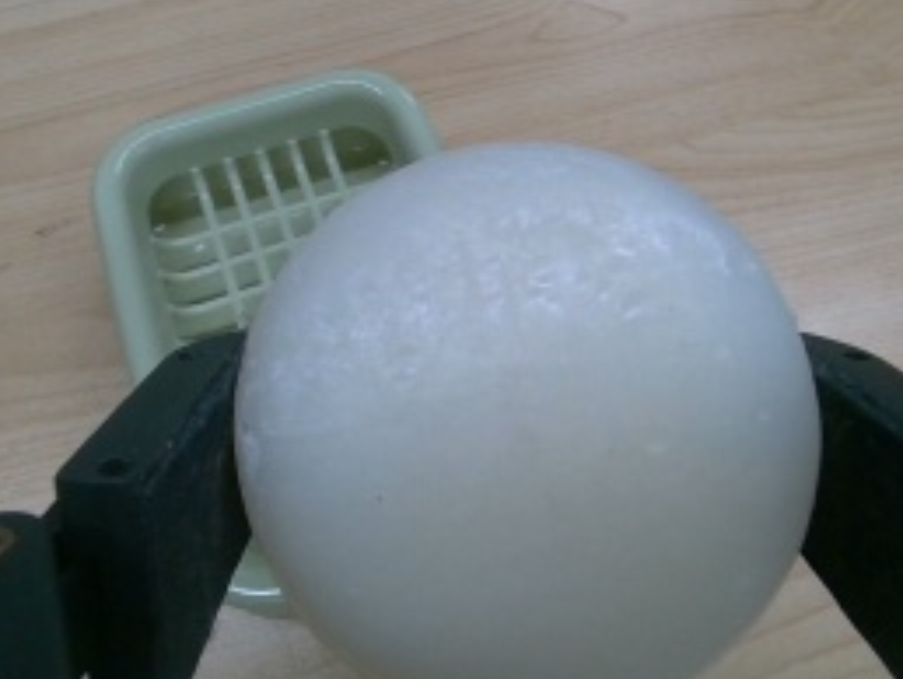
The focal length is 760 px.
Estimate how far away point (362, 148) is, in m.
0.204
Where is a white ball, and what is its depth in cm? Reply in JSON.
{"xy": [526, 432], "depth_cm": 7.0}
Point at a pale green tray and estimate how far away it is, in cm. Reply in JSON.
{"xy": [215, 215], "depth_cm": 19.7}
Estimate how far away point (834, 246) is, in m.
0.219
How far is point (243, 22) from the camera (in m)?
0.237
